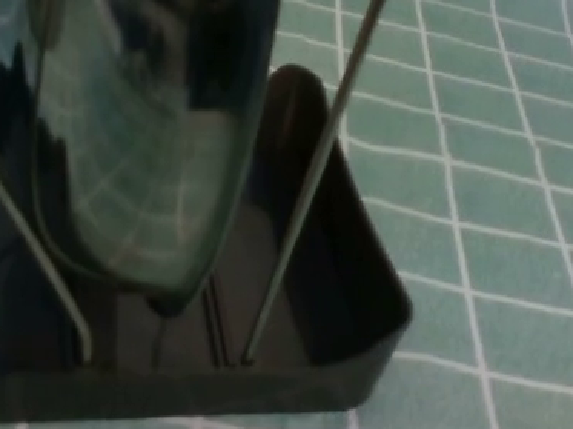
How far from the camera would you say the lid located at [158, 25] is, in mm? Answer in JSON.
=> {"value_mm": 179}
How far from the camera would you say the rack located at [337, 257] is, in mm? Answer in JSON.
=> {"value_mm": 364}
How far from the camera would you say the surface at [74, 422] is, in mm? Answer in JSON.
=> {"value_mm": 296}
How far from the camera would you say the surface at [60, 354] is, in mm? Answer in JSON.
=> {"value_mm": 311}
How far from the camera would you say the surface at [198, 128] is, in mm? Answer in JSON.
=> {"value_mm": 194}
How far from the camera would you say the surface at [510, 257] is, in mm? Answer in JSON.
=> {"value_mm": 405}
